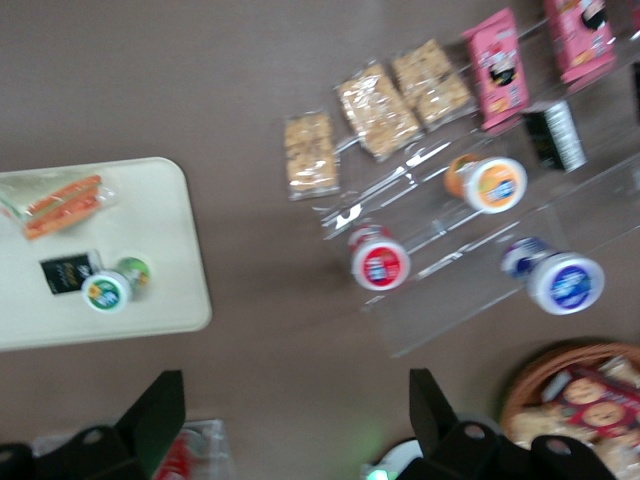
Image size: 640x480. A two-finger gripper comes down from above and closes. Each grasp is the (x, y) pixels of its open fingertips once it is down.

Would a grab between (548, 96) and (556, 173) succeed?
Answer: Yes

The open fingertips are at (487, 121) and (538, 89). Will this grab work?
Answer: No

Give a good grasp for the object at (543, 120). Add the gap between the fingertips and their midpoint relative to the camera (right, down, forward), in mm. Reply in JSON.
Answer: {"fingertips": [[520, 144], [572, 119]], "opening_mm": 62, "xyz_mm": [248, -121, 428]}

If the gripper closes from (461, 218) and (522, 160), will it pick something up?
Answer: Yes

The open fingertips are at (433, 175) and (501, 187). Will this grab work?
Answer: No

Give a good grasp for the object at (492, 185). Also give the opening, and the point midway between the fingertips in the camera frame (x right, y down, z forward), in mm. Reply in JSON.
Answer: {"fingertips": [[472, 215], [498, 147]], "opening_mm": 77, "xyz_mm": [173, -63, 414]}

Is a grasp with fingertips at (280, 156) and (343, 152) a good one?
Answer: Yes

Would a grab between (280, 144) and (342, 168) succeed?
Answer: Yes

